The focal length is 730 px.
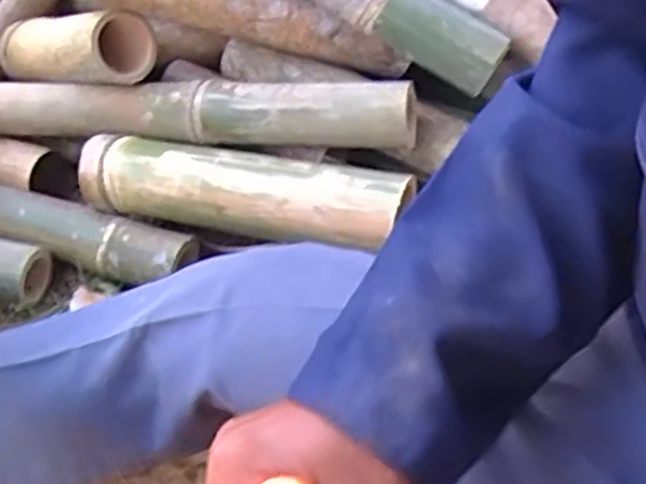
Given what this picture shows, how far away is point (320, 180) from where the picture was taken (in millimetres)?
682

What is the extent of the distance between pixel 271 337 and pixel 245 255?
0.071m

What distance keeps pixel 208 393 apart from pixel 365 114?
0.319 m

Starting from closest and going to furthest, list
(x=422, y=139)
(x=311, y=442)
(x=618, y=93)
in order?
(x=311, y=442), (x=618, y=93), (x=422, y=139)

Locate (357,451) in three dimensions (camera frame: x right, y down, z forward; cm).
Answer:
(1.2, 8.3, 29.9)

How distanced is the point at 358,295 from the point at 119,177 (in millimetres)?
471

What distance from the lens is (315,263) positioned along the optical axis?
0.491 meters

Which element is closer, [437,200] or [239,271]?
[437,200]

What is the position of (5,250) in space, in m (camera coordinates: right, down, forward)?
(-0.338, 0.009, 0.742)

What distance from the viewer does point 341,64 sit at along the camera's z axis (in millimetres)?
768

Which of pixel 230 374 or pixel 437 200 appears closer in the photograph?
pixel 437 200

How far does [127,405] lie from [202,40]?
463 millimetres

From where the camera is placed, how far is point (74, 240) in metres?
0.753

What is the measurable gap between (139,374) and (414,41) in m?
0.384

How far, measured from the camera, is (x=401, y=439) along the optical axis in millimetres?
302

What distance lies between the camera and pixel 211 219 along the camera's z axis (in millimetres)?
727

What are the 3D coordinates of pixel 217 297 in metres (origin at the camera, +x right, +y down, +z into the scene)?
(-0.073, 0.038, 0.495)

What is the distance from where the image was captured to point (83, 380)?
1.743 ft

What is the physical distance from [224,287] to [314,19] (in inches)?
14.02

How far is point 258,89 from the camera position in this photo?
0.715 meters

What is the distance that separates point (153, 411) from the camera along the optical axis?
1.719 ft

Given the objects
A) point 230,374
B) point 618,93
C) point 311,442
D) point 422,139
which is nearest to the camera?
point 311,442

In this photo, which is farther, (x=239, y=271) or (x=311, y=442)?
(x=239, y=271)
